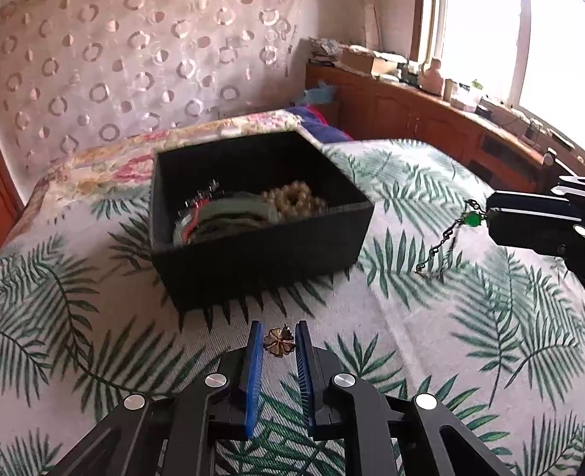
Could you estimate how far the point at 137,401 is from the camera in centimetres?
Answer:
5.8 centimetres
Is it the point at 121,77 or the point at 219,168 that's closer to the camera?
Answer:
The point at 219,168
Between the point at 483,206 and the point at 338,338, what's closest to the camera?
Answer:
The point at 338,338
How far away from the viewer does the point at 431,376 sit in centimetres?
Answer:
12.9 centimetres
I'd like the distance from the camera to the point at 166,150. In centimetres, please.
Answer:
19.7 centimetres
Now find how far the point at 137,401 is from the point at 338,338. In centimetres, please.
Answer:
11.6 centimetres
Distance, the point at 483,206 to the point at 431,376 in centimetres?
Answer:
25.6 centimetres
